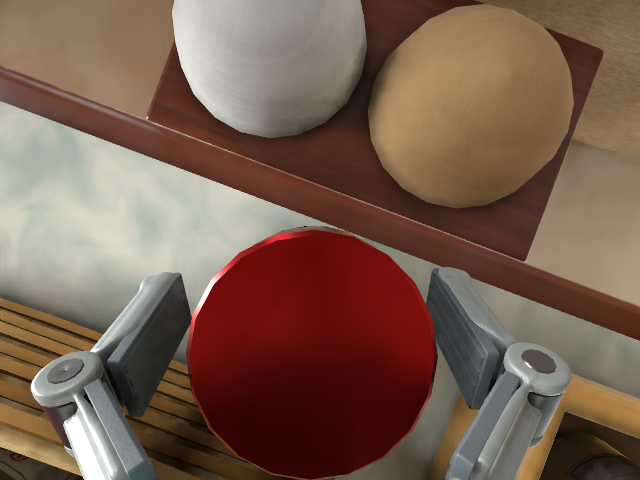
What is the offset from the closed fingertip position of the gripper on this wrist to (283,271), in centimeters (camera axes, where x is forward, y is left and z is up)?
(-4.7, 0.5, 1.4)

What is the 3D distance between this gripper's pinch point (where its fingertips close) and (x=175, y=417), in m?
0.076

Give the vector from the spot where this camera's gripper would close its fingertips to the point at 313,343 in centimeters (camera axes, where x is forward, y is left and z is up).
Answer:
(-4.7, -0.3, -0.5)

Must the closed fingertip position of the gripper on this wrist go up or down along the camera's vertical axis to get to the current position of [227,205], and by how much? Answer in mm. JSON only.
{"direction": "up", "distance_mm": 41}

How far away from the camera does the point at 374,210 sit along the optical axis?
0.187 meters

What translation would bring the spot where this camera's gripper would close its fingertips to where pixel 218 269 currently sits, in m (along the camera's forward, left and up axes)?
(0.048, 0.051, 0.006)

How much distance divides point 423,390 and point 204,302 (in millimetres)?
63

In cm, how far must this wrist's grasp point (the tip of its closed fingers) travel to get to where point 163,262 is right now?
9.4

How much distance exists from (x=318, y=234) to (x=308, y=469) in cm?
6.3

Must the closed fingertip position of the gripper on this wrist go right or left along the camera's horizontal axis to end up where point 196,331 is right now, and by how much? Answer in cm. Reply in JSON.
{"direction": "left", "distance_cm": 2.8}

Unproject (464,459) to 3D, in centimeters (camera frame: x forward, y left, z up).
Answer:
(6.6, -2.9, -4.4)

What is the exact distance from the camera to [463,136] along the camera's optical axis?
1.239ft

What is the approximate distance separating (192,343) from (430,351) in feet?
0.207

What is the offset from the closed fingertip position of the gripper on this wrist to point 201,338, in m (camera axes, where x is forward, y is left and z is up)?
(-0.047, 0.026, -0.004)

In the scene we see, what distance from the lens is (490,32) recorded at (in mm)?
371

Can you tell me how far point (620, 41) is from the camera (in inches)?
21.15

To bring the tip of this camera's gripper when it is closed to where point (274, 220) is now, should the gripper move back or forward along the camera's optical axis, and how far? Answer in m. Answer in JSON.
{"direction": "forward", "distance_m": 0.048}

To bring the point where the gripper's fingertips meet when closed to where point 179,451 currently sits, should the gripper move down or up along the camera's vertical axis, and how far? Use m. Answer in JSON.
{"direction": "down", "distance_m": 0.053}

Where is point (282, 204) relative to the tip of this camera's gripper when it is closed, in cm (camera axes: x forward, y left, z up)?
(5.0, 1.6, 4.2)

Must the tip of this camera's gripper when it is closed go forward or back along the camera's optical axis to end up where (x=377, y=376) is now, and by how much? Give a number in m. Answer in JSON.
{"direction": "back", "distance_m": 0.046}
